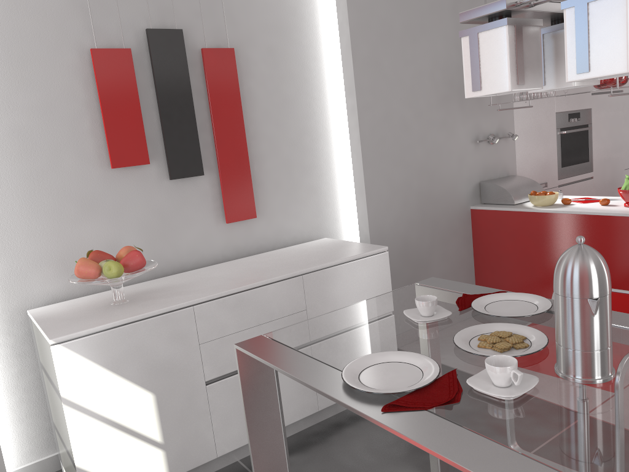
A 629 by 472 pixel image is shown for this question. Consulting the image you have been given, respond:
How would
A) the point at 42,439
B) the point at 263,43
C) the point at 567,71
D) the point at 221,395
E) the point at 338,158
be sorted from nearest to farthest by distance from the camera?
the point at 567,71
the point at 221,395
the point at 42,439
the point at 263,43
the point at 338,158

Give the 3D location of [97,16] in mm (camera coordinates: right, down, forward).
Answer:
(-1107, -1116, 2777)

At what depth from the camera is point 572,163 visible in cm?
502

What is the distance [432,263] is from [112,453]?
2548 millimetres

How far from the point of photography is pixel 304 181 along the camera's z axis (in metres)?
3.58

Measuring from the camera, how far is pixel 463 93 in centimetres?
409

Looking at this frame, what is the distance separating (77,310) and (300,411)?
1226 millimetres

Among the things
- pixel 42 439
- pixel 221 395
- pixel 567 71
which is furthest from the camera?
pixel 42 439

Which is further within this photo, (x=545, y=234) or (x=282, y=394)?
(x=545, y=234)

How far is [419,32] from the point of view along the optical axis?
3779mm

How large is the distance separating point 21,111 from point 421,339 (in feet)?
7.38

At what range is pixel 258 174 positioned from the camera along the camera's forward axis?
11.1ft

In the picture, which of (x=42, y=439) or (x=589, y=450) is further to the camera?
(x=42, y=439)

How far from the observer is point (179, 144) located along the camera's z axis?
3.01 m

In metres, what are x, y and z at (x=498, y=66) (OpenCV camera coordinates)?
(0.32, -0.30, 0.96)

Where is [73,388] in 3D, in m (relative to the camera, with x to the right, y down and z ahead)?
(-0.97, 0.62, 2.20)

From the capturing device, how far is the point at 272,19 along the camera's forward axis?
3.35 m

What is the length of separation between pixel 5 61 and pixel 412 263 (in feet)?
9.01

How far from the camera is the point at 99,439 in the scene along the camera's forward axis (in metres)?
2.28

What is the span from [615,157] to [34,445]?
5.50m

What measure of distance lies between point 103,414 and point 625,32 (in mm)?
2257

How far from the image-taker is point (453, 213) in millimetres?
4127

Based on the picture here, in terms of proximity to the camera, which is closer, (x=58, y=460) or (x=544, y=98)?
(x=58, y=460)
